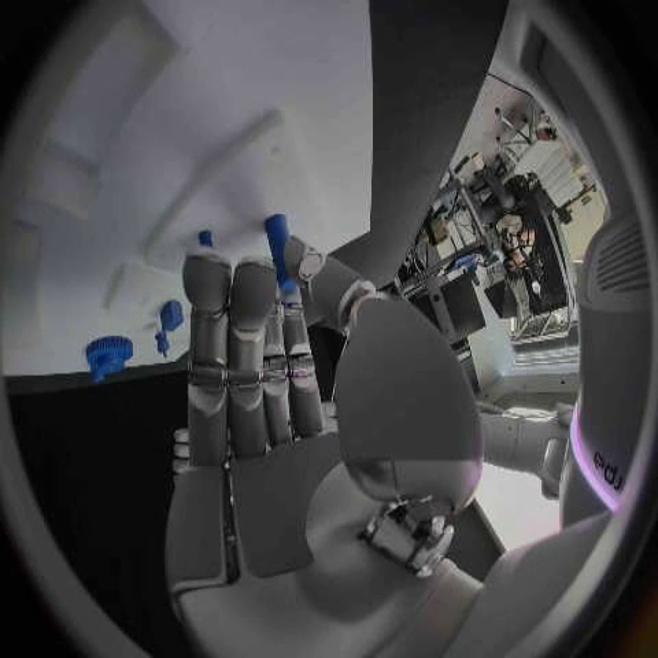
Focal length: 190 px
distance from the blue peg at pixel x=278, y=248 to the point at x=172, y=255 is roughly 79 millimeters
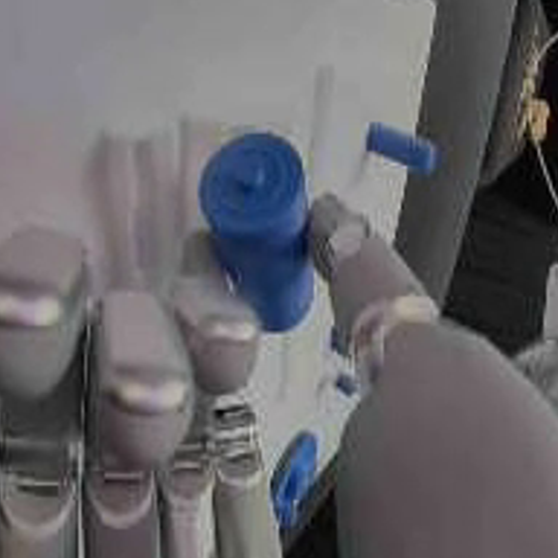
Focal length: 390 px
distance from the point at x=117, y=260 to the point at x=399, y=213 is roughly 286 millimeters
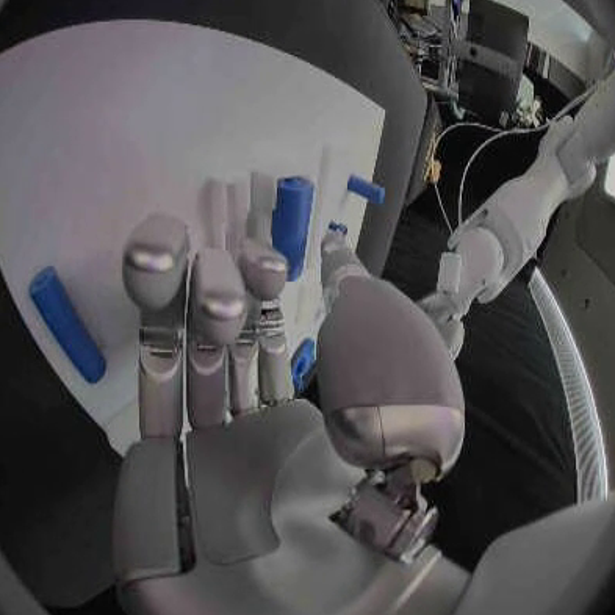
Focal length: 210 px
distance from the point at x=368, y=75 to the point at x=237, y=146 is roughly 198 millimeters
